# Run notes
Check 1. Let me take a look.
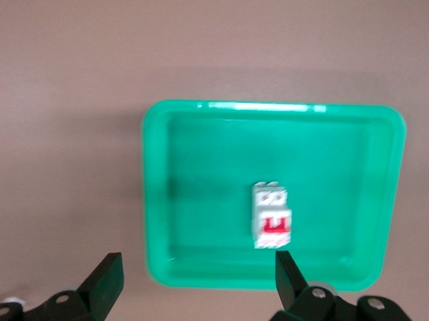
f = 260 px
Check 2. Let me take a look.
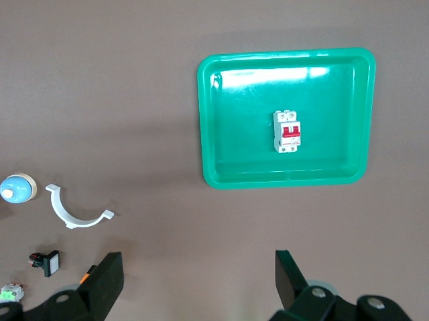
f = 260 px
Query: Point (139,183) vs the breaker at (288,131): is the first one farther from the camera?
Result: Yes.
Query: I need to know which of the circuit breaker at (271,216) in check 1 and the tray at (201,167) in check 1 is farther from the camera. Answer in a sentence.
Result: Between the circuit breaker at (271,216) in check 1 and the tray at (201,167) in check 1, the object deeper in the scene is the tray.
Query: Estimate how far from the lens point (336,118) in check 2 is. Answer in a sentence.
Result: From the lens, point (336,118) in check 2 is about 0.523 m away.
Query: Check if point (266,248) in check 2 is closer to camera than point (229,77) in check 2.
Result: No.
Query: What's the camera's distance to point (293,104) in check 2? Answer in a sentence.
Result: Point (293,104) in check 2 is at a depth of 0.518 m.
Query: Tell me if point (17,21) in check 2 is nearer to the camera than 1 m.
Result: Yes.
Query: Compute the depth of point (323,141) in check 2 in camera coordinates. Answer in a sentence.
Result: The depth of point (323,141) in check 2 is 0.536 m.
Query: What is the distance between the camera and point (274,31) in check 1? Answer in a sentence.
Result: Point (274,31) in check 1 lies at roughly 0.324 m from the camera.
